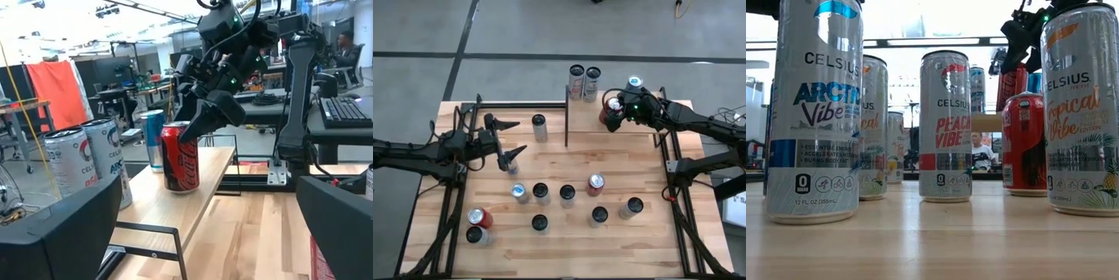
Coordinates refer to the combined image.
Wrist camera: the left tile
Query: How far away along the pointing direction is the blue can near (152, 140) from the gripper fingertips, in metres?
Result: 0.42 m forward.
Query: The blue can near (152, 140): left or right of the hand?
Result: Left, I think.
